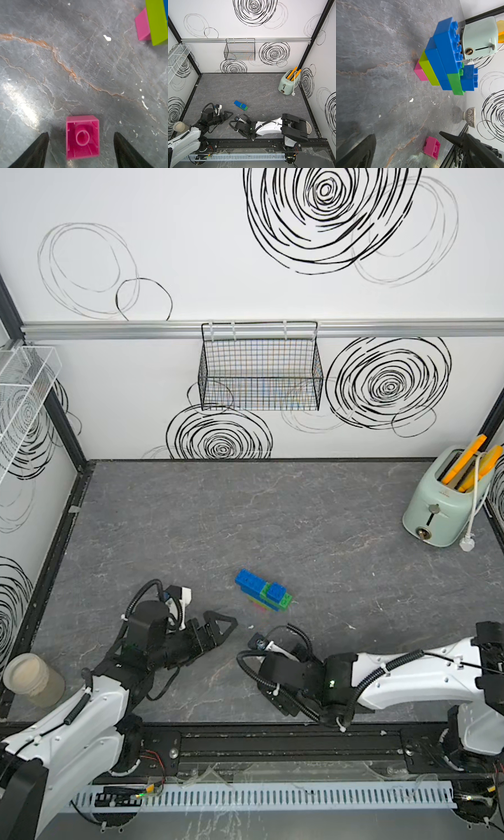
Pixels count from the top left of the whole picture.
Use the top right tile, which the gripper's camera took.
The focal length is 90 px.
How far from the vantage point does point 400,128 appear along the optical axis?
0.479 feet

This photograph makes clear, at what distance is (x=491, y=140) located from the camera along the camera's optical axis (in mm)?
642

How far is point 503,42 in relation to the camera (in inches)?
19.47

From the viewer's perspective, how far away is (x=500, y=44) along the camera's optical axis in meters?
0.53

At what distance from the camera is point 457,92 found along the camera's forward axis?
0.605 ft

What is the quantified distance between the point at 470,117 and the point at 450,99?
0.26m

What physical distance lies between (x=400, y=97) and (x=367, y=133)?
0.201 ft

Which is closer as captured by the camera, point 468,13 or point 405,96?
point 405,96

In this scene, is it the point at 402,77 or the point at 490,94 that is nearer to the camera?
the point at 402,77

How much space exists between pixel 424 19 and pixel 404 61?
0.409 ft

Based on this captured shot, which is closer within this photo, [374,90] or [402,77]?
[374,90]

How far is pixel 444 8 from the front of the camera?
0.33m

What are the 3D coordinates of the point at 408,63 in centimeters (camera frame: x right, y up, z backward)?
(-2.1, 3.3, -16.4)

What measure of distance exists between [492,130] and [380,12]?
0.84 metres

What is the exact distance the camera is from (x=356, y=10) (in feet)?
0.32

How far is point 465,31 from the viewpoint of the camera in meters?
0.53

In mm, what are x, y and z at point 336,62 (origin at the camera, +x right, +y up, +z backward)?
(-75, 18, -84)
